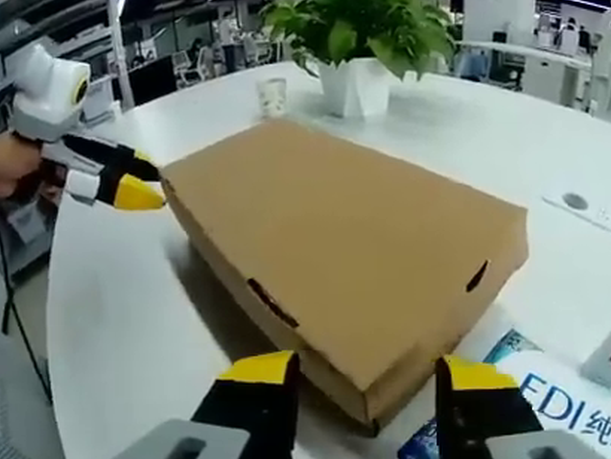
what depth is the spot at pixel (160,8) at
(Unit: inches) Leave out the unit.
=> 187.7
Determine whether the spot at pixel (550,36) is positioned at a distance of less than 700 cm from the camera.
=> Yep
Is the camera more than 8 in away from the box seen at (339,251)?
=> Nope
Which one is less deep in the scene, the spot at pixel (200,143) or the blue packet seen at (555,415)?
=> blue packet seen at (555,415)
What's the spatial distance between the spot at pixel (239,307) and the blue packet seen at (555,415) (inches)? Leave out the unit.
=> 9.3
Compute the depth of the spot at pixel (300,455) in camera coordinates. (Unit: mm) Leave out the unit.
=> 158
